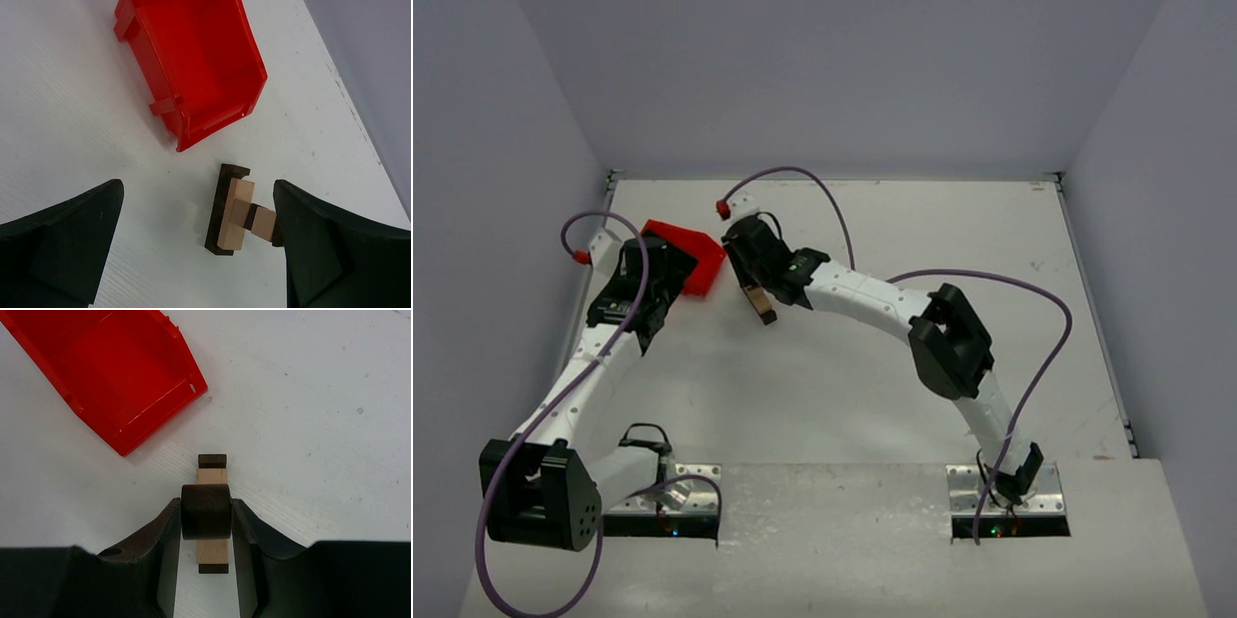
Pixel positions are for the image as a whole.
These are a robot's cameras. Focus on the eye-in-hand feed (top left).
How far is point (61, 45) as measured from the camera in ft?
0.828

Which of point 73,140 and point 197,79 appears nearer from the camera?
point 73,140

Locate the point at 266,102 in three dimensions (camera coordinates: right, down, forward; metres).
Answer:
(0.091, -0.084, 0.398)

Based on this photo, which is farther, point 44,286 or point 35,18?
point 35,18

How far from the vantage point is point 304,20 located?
17.29 inches

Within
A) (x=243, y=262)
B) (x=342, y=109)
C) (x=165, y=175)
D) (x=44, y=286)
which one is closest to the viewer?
(x=44, y=286)

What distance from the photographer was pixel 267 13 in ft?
1.294

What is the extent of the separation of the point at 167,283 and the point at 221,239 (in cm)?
9.0

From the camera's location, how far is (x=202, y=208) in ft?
1.130

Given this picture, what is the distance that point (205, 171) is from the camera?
344 millimetres

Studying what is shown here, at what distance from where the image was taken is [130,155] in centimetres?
29.1

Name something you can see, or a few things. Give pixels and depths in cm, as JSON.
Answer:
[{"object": "tower", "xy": [232, 215], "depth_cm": 31.7}]

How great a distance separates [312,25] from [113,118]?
0.394 metres

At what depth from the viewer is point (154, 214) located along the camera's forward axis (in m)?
0.309

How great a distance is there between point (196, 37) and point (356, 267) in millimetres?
328

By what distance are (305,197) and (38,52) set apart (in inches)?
10.87

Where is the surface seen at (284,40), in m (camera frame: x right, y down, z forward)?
(0.124, -0.193, 0.414)

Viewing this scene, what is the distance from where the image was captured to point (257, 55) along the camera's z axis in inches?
11.17
